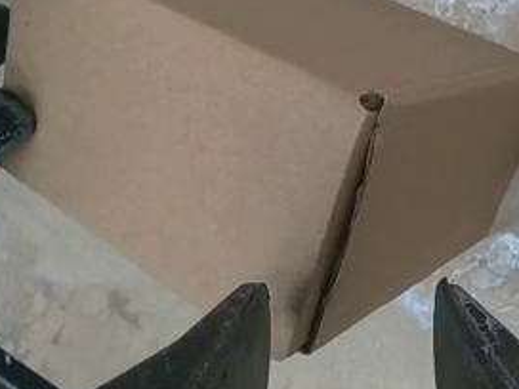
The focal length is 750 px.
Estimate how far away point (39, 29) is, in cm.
18.5
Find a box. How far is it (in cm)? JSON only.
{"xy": [252, 119], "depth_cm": 15.4}
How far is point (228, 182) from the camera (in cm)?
16.0
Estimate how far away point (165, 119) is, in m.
0.167
